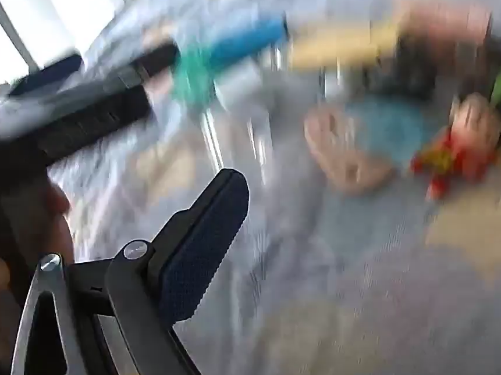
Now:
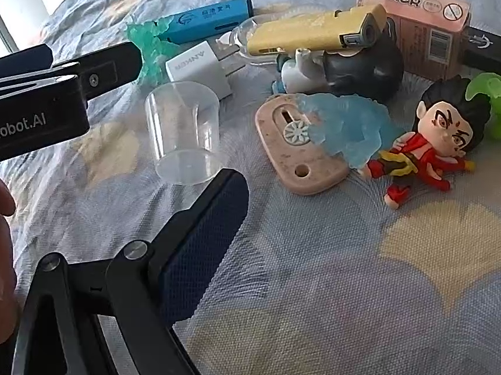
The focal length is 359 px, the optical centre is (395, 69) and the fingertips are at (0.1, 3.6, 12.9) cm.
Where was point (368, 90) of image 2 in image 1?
[405, 94]
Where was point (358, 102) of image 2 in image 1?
[397, 106]
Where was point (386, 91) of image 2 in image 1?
[422, 93]
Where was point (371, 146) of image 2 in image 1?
[412, 145]
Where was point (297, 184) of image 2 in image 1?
[347, 184]
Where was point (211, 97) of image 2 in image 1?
[261, 111]
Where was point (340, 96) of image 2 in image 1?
[380, 101]
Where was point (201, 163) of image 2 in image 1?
[256, 173]
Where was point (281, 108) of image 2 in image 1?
[328, 117]
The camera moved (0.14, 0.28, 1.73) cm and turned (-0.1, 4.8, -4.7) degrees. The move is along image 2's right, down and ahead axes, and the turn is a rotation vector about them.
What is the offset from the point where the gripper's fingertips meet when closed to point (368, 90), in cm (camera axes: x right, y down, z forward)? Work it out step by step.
In image 1: (405, 94)
Lens distortion: small
With the camera's turn undone = (405, 94) rotated by (0.1, -4.8, 4.7) degrees = (373, 93)
Disparity in x = 373 - 368 = 5 px, too small to triangulate
Depth by eye: about 15.7 cm
Right of the camera = (x - centre x) * depth / focal length = (368 - 395) * 15.7 / 359 = -1.2 cm
Down from the camera = (y - centre y) * depth / focal length = (90 - 69) * 15.7 / 359 = 0.9 cm
Offset = (right, down, depth) - fingertips = (-1.2, 0.9, 15.7) - (0.1, 3.6, 12.9) = (-1.3, -2.7, 2.8) cm
Between the fingers? no
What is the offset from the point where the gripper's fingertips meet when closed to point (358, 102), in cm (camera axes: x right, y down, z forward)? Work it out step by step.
In image 1: (397, 106)
Lens distortion: small
With the camera's turn undone = (397, 106) rotated by (0.1, -4.8, 4.7) degrees = (364, 104)
Disparity in x = 364 - 358 = 6 px, too small to triangulate
Depth by eye: about 15.2 cm
Right of the camera = (x - centre x) * depth / focal length = (358 - 395) * 15.2 / 359 = -1.6 cm
Down from the camera = (y - centre y) * depth / focal length = (102 - 69) * 15.2 / 359 = 1.4 cm
Offset = (right, down, depth) - fingertips = (-1.6, 1.4, 15.2) - (0.1, 3.6, 12.9) = (-1.7, -2.2, 2.3) cm
Between the fingers? no
